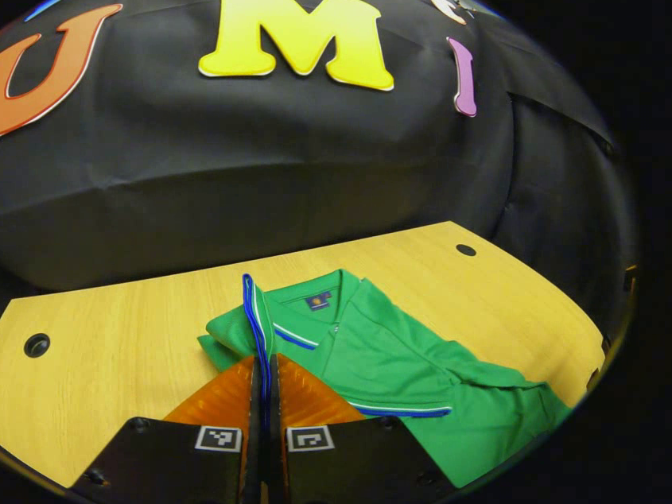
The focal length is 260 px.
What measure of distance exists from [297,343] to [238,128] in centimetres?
32.2

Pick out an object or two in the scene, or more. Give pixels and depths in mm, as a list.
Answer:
- table (119, 346): 197 mm
- green polo shirt (398, 362): 252 mm

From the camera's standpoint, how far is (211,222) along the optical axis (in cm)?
33.7

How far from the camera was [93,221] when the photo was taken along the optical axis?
0.229 m

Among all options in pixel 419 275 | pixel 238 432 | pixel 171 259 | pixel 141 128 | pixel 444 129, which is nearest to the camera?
pixel 238 432

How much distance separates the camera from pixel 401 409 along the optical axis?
0.195m

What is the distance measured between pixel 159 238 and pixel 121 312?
0.451ft

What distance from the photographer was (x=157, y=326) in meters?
0.243

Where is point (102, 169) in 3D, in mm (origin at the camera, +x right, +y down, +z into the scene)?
(-289, -129, 207)

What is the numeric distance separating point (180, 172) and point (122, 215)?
108 mm

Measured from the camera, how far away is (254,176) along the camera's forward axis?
0.336 m

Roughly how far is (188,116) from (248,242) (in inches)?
9.41

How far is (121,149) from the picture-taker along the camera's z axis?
0.697 ft

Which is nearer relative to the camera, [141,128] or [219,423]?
[219,423]

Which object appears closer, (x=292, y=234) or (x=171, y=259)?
(x=171, y=259)

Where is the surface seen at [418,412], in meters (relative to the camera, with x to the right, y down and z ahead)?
(0.093, 0.169, 0.190)

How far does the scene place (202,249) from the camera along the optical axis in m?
0.352

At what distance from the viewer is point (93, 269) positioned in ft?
0.845
